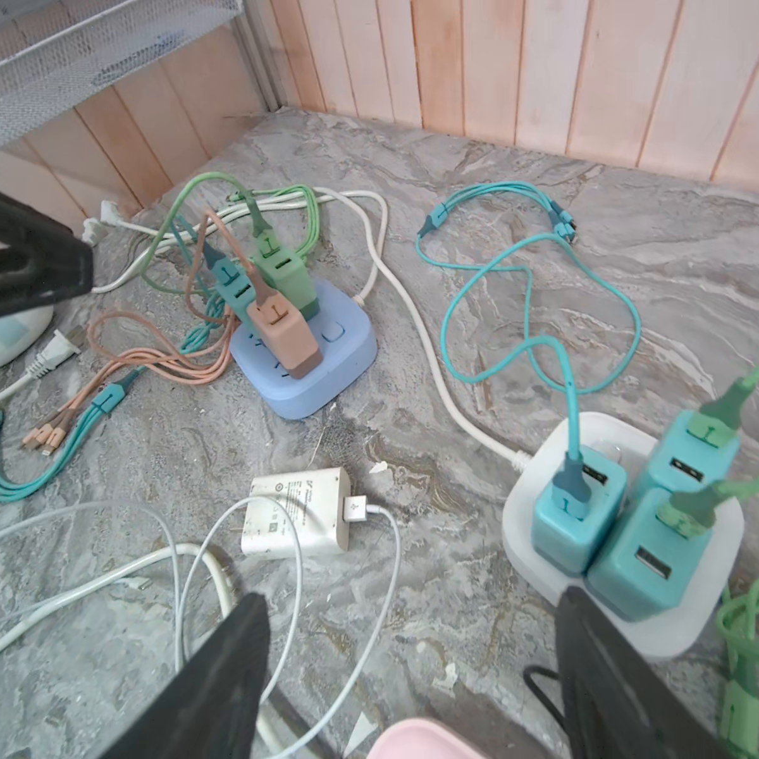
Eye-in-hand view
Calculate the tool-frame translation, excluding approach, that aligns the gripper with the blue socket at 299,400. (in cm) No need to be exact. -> 7 cm left, 7 cm down
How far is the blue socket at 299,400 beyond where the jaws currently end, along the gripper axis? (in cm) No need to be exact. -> 20 cm
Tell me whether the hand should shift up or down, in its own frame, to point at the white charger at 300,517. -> Down
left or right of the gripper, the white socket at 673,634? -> Right
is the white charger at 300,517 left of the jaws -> Yes
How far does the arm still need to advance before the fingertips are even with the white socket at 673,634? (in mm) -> 54 mm
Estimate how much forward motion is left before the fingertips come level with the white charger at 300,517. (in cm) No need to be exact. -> 13 cm
